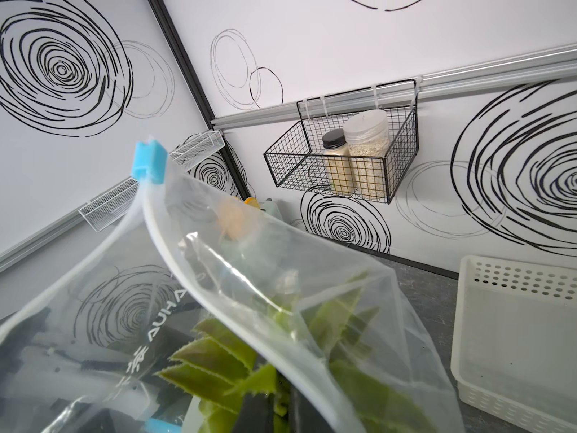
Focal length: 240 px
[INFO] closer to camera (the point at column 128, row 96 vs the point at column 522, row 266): The point at column 522, row 266.
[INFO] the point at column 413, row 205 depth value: 593 mm.
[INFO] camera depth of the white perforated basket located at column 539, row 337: 447 mm.
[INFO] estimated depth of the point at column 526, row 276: 484 mm.
